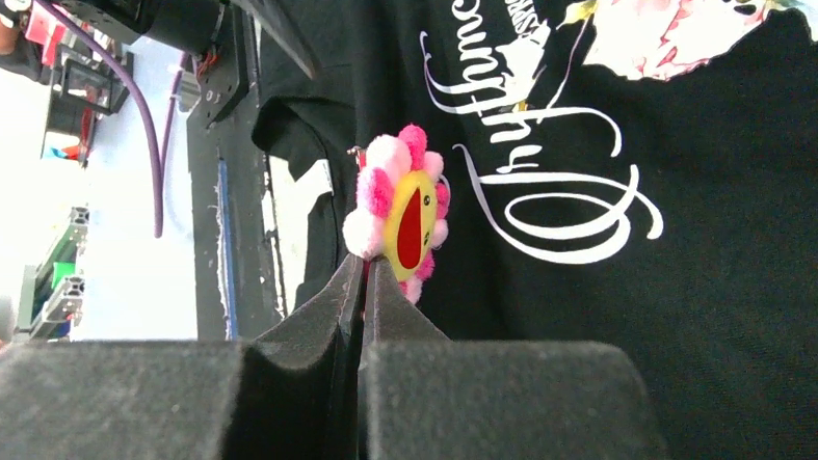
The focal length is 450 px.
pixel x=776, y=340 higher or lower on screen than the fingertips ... lower
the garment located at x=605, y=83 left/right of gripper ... right
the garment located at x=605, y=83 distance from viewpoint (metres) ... 0.164
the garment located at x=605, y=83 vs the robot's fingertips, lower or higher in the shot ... higher
